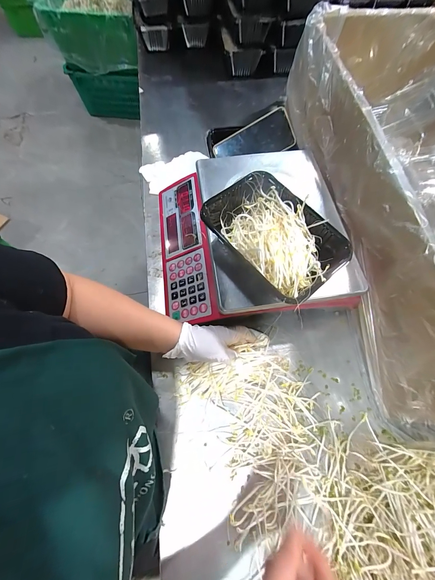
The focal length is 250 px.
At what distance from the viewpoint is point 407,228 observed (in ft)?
0.988

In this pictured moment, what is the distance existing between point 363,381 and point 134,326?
1.233ft

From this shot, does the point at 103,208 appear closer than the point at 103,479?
No

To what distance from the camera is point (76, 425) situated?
181 mm

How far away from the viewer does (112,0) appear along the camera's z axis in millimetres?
1468

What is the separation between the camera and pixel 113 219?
160.5cm

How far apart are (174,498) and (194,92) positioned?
0.935 metres

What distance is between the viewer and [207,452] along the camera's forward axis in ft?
1.199

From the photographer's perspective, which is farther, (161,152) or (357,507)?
(161,152)

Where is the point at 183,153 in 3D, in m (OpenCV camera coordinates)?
(-0.083, -0.332, 0.606)

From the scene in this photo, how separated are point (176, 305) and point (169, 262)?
3.43 inches

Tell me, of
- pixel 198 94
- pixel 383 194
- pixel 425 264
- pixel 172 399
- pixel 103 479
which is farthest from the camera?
pixel 198 94

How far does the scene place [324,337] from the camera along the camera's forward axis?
441 millimetres

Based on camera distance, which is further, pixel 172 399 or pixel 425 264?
pixel 172 399

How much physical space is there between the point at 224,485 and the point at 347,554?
17.2 centimetres

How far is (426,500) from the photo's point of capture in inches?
13.22

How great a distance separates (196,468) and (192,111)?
0.816m

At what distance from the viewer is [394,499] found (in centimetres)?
33.9

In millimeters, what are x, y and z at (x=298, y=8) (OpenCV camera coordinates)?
(199, -693, 610)

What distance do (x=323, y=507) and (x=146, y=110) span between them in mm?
937

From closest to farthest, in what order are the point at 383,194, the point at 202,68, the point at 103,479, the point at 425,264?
the point at 103,479
the point at 425,264
the point at 383,194
the point at 202,68

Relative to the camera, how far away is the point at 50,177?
1712 millimetres

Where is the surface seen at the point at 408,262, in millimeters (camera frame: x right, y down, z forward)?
(237, -34, 307)
